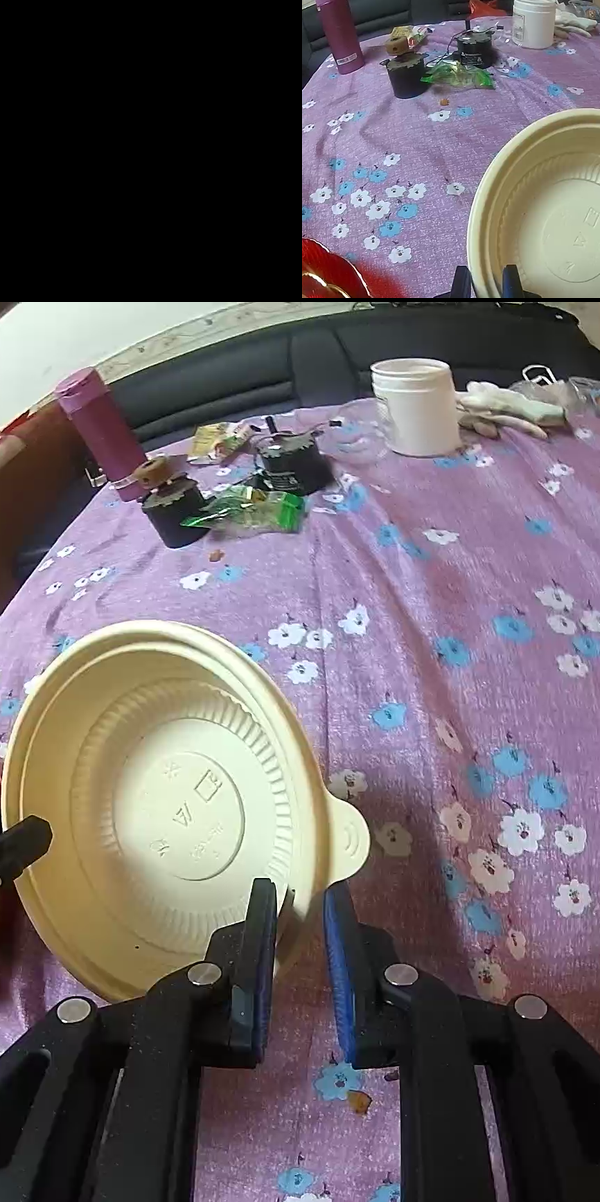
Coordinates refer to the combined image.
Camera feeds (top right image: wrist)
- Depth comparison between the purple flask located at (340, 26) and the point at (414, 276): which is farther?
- The purple flask located at (340, 26) is the more distant one.
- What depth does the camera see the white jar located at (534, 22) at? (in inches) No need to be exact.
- That's 17 in.
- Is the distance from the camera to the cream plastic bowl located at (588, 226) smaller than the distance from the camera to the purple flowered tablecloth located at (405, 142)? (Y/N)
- Y
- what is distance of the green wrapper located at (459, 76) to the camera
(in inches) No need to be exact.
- Approximately 15 in.
